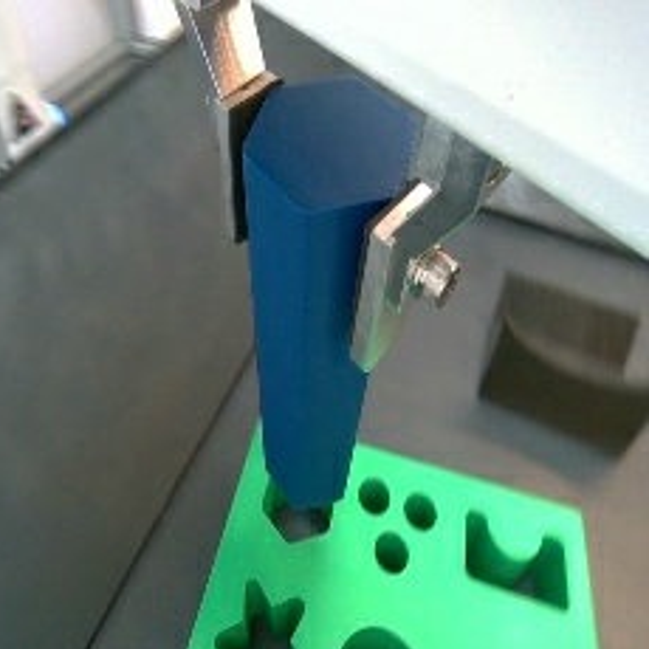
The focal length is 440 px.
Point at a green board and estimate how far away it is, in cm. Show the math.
Pixel: (472, 596)
Opposite edges: (213, 577), (588, 577)
Span in pixels = 588 - 213 = 375 px
True span ≈ 23.6 cm
Depth = focal length · true span / span in pixels = 440 · 23.6 / 375 = 27.7 cm
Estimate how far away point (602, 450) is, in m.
0.374
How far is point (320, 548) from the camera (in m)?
0.289
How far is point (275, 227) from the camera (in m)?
0.129
